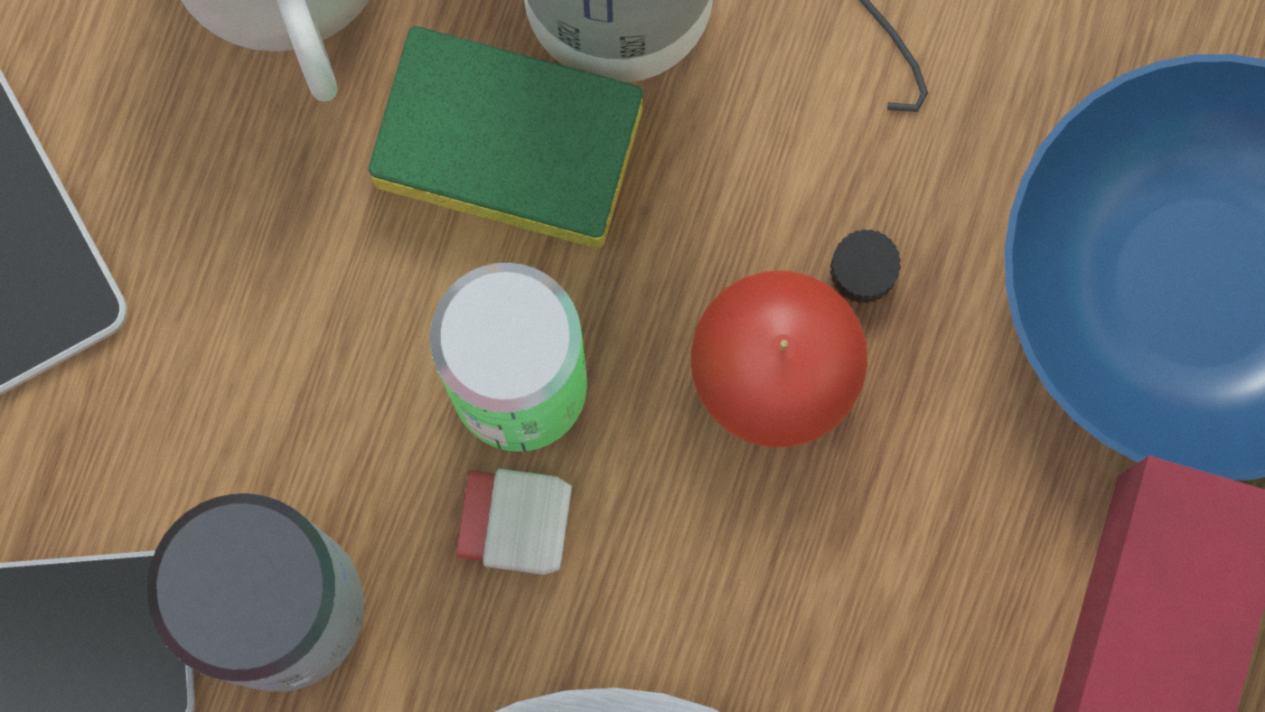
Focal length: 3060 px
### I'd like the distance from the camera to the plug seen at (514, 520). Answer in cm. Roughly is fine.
Roughly 118 centimetres

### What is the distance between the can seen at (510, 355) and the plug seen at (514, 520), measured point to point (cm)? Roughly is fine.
Roughly 13 centimetres

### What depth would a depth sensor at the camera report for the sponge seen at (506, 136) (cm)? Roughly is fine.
Roughly 119 centimetres

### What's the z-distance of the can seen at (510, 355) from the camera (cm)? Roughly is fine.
Roughly 107 centimetres

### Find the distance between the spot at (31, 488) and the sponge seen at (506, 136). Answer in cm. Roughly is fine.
Roughly 23 centimetres

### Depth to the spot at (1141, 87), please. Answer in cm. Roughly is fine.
Roughly 118 centimetres

